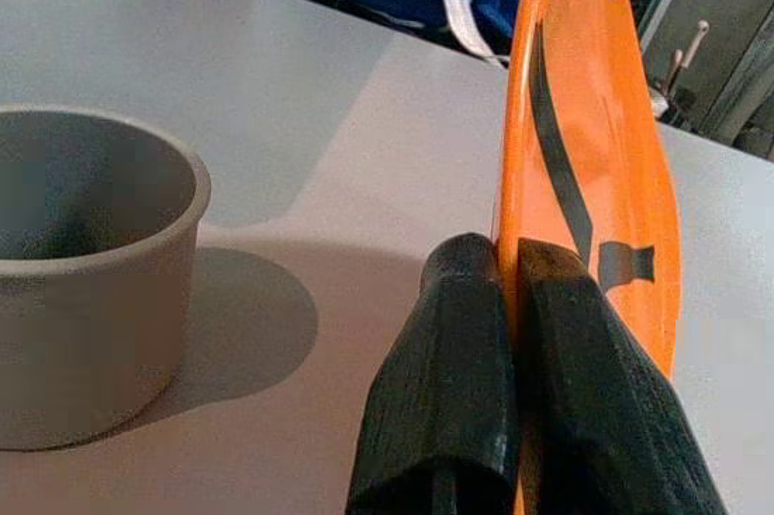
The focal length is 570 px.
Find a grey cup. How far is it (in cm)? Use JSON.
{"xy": [83, 265], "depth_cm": 14.1}
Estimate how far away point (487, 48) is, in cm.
75.5
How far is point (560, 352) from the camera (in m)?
0.066
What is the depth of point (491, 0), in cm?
78.1
